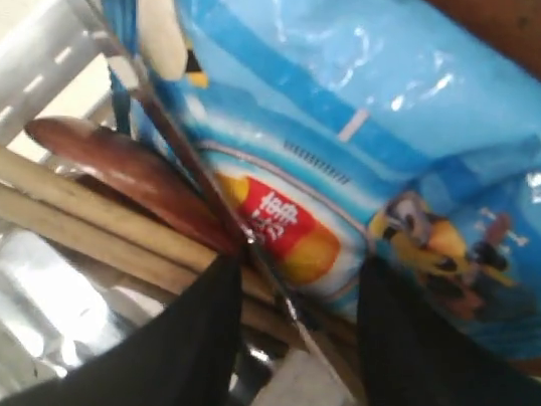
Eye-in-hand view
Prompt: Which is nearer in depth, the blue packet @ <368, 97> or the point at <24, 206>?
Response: That would be the blue packet @ <368, 97>.

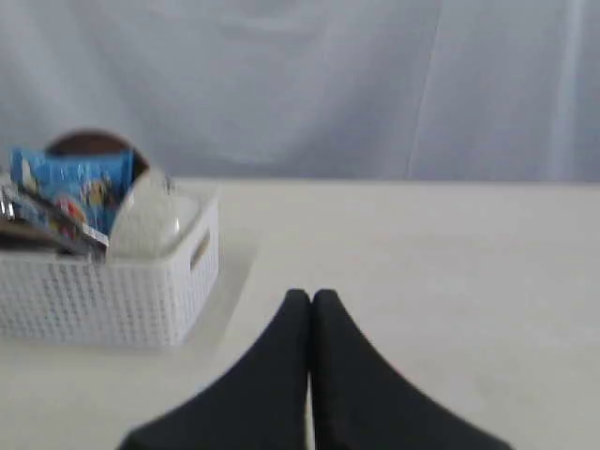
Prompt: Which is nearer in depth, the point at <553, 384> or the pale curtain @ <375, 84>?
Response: That would be the point at <553, 384>.

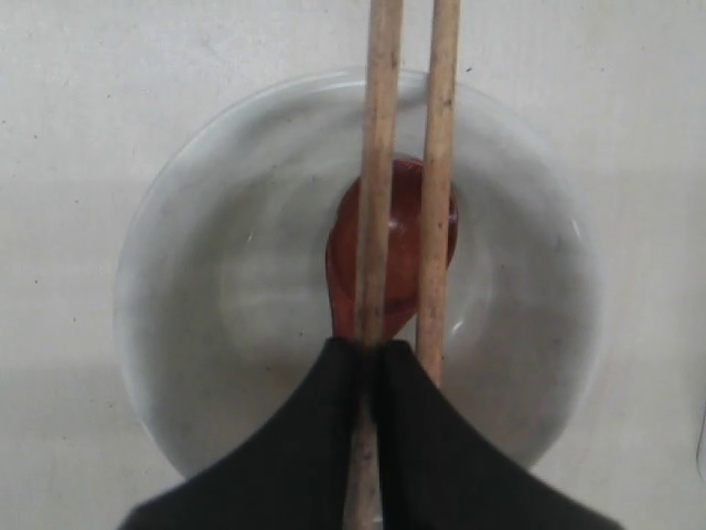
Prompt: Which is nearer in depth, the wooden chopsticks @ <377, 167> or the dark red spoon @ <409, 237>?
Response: That would be the wooden chopsticks.

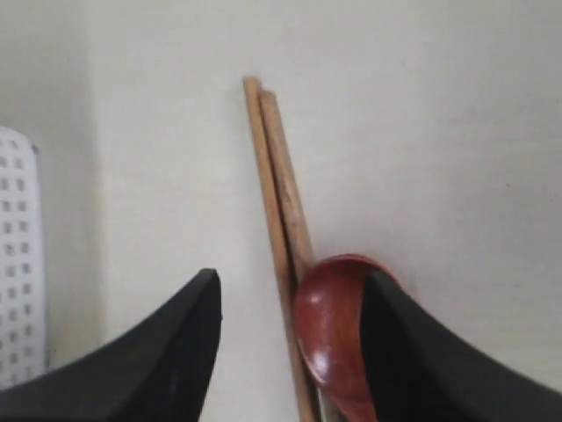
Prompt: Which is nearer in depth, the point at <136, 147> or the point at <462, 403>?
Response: That would be the point at <462, 403>.

